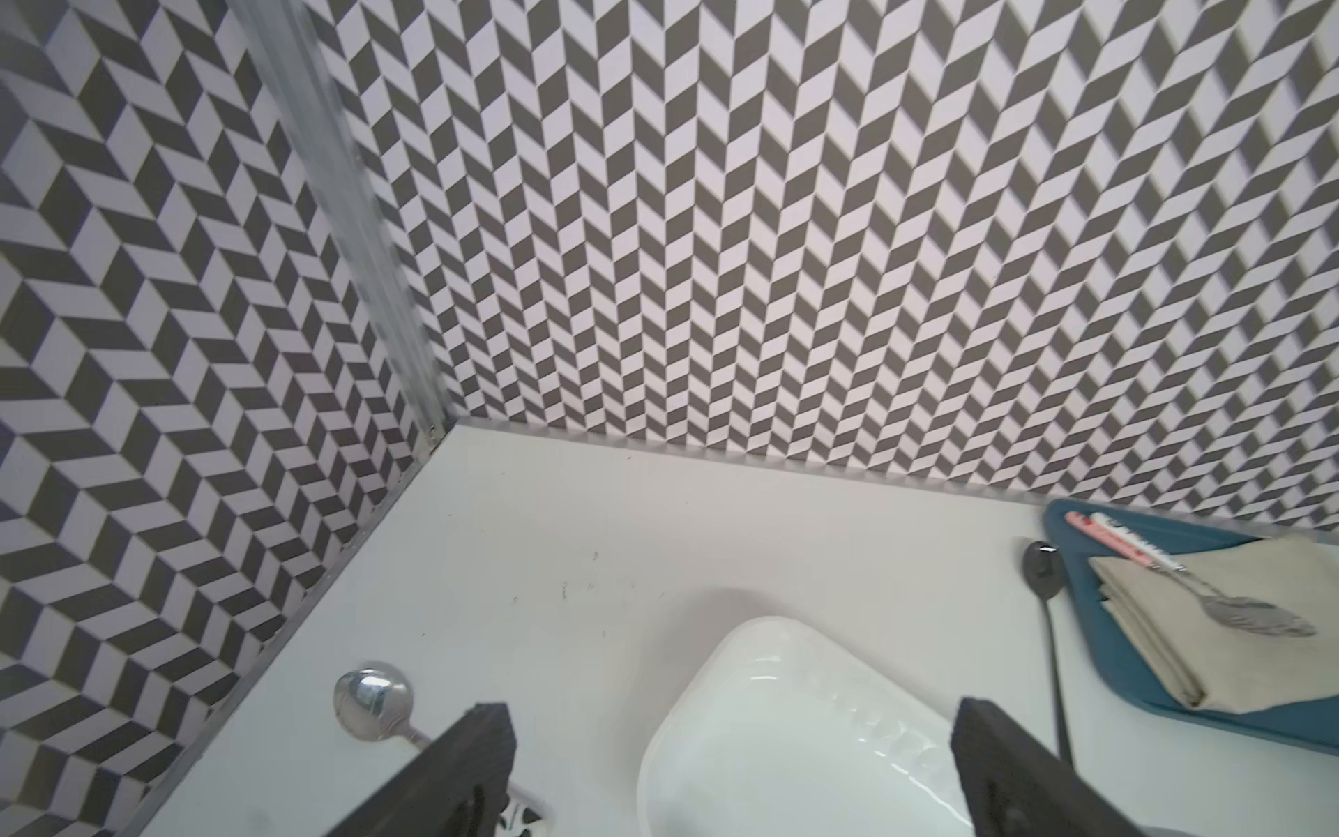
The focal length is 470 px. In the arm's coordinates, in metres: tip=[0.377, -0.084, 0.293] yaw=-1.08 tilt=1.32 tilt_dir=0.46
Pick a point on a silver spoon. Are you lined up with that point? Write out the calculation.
Silver spoon: at (374, 696)
Where the gripper would land if lowered straight down: below the picture
Error right in the picture ~ -0.212 m
Error up in the picture ~ 0.103 m
Picture right, in the arm's axes = (cos(yaw), sin(yaw)) = (cos(-1.08), sin(-1.08)) = (0.471, -0.882)
Picture up, in the arm's axes = (-sin(yaw), cos(yaw)) = (0.882, 0.471)
Move = error right * picture right + error up * picture up = -0.212 * (0.471, -0.882) + 0.103 * (0.882, 0.471) = (-0.009, 0.235) m
Target = tip + move = (0.377, -0.084) + (-0.009, 0.235) = (0.368, 0.151) m
Distance to move = sqrt((-0.009)**2 + 0.235**2) = 0.235 m
Lined up (within 0.02 m)? 0.235 >= 0.02, so no
